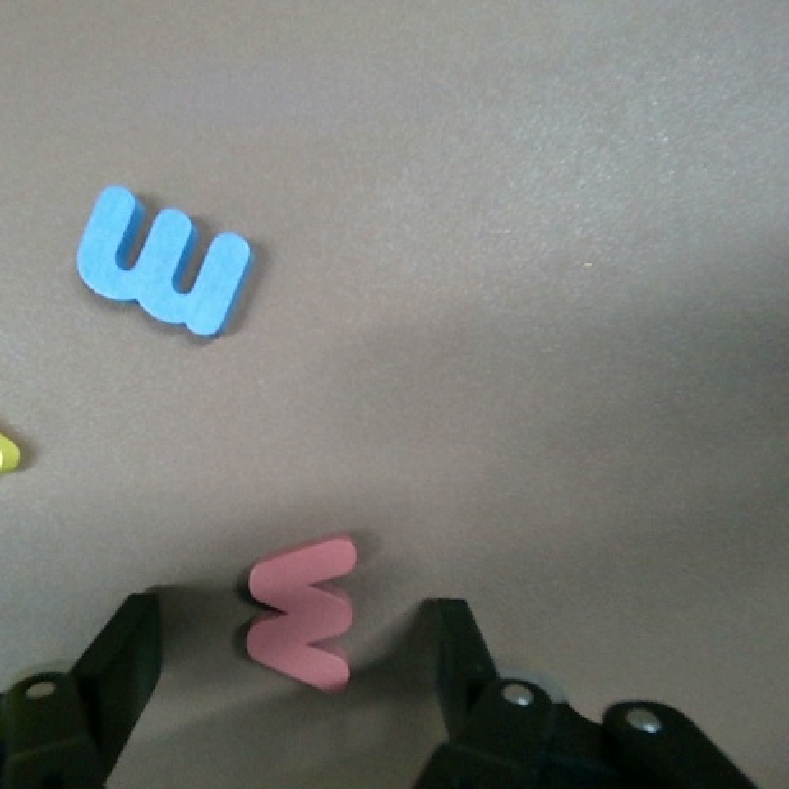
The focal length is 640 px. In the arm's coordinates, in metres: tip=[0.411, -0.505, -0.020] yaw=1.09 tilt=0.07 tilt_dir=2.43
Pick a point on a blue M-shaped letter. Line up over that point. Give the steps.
Blue M-shaped letter: pixel (152, 283)
Going straight down, the gripper lands at: (297, 642)
Gap right in the image ≈ -0.030 m
Gap up in the image ≈ 0.089 m
Image right, in the arm's axes = (cos(yaw), sin(yaw)) = (cos(1.09), sin(1.09)) = (0.462, 0.887)
Image up, in the arm's axes = (-sin(yaw), cos(yaw)) = (-0.887, 0.462)
Move = gap right × image right + gap up × image up = -0.030 × (0.462, 0.887) + 0.089 × (-0.887, 0.462) = (-0.093, 0.015) m
Goal = tip + move = (0.411, -0.505) + (-0.093, 0.015) = (0.318, -0.490) m
Length of the move = √((-0.093)² + 0.015²) = 0.094 m
Lined up before the move (within 0.02 m)? 0.094 ≥ 0.02, so no
